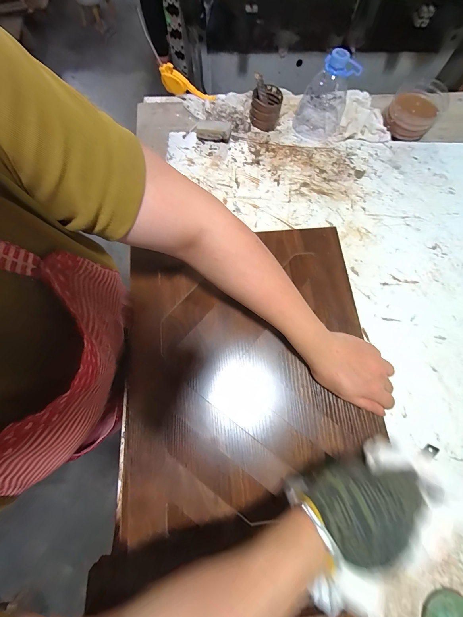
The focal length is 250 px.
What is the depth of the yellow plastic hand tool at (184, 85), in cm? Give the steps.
Opposite edges: (163, 63), (213, 100)
Real size across the view ≈ 14.5 cm
Size in pixels = √((213 − 163)² + (100 − 63)²) = 62 px
Depth = focal length × real size ÷ size in pixels = 250 × 14.5 ÷ 62 = 58.5 cm
